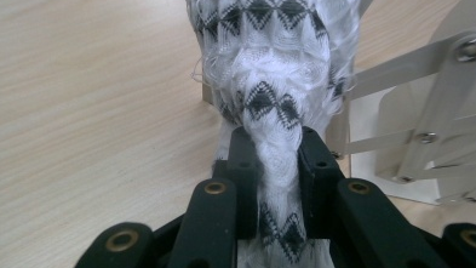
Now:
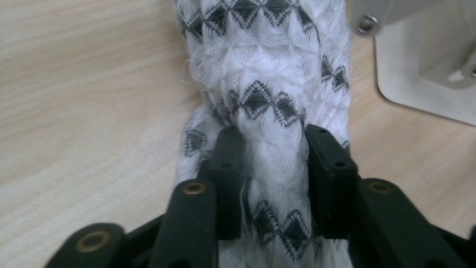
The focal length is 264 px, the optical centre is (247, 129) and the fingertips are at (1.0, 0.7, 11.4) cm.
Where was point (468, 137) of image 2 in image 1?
[417, 211]
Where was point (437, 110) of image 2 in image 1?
[395, 193]
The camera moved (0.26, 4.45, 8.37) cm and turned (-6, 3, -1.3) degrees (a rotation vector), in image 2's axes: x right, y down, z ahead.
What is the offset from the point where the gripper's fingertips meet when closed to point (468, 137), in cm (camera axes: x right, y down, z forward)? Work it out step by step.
In image 1: (417, 211)
Lens distortion: small
With the camera's turn undone = (417, 211) rotated by (6, -3, 1.3) degrees = (392, 183)
Disparity in x = 392 - 468 = -76 px
Pixels from centre = 392 - 247 = 145 px
Depth = (focal length · move right - pixels from centre · move ahead) / disparity = (264 · 0.26 - 145 · 8.37) / (-76) = (68.64 - 1213.65) / (-76) = -1145.01 / (-76) = 15.1 cm
Right of the camera ≈ 12.8 cm
Down from the camera ≈ 0.4 cm
From the fingertips = (right, down, depth) - fingertips = (12.8, 0.4, 15.1) - (1.0, 0.7, 11.4) = (11.8, -0.3, 3.7) cm
If I closed now, would that point be between the fingertips? no
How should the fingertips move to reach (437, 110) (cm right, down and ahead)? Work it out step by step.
In image 1: (395, 193)
Lens distortion: small
With the camera's turn undone = (395, 193) rotated by (6, -3, 1.3) degrees = (374, 166)
Disparity in x = 374 - 437 = -63 px
Pixels from centre = 374 - 247 = 127 px
Depth = (focal length · move right - pixels from centre · move ahead) / disparity = (264 · 0.26 - 127 · 8.37) / (-63) = (68.64 - 1062.99) / (-63) = -994.35 / (-63) = 15.8 cm
Right of the camera ≈ 11.6 cm
Down from the camera ≈ -1.1 cm
From the fingertips = (right, down, depth) - fingertips = (11.6, -1.1, 15.8) - (1.0, 0.7, 11.4) = (10.6, -1.8, 4.4) cm
If I closed now, would that point be between the fingertips? no
